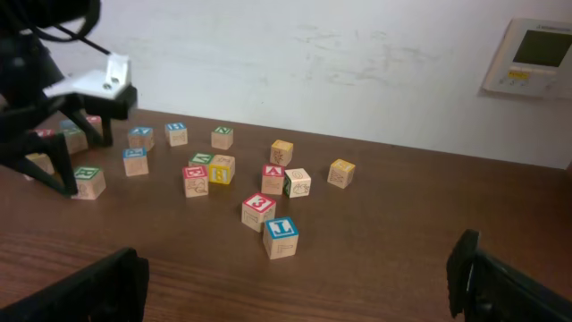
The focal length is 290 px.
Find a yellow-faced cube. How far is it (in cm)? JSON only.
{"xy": [342, 169], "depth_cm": 44.6}
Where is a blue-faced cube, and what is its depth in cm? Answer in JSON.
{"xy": [281, 232], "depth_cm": 31.0}
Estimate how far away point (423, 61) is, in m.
0.536
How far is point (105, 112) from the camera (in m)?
0.301
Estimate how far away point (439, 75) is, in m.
0.545
